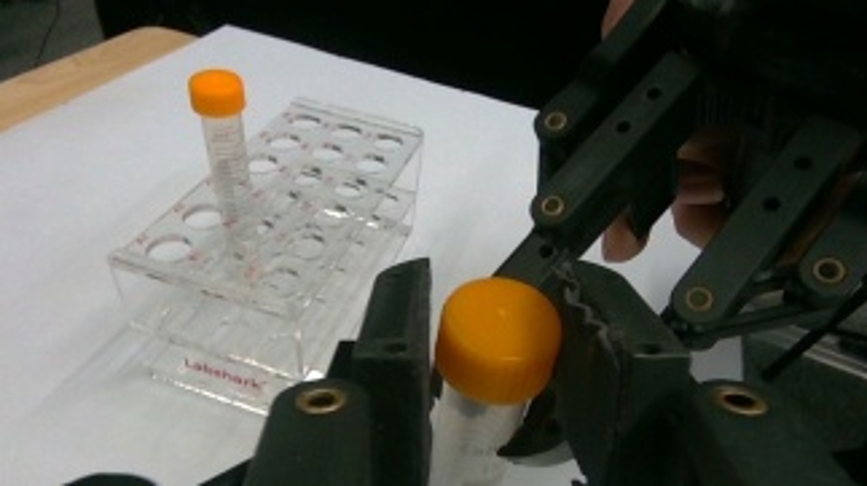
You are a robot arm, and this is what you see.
Side to side, the width of the orange cap at (495,339) is about 1.8 cm.
From where the picture was taken, the orange cap at (495,339) is about 8.9 cm away.
